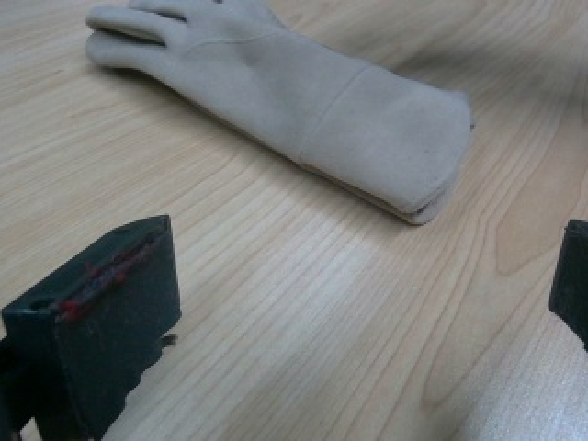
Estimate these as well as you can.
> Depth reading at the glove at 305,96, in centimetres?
That's 18.6 centimetres.
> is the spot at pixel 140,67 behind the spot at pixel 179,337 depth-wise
yes
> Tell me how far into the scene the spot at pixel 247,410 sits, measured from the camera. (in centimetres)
Roughly 11.6 centimetres from the viewpoint.
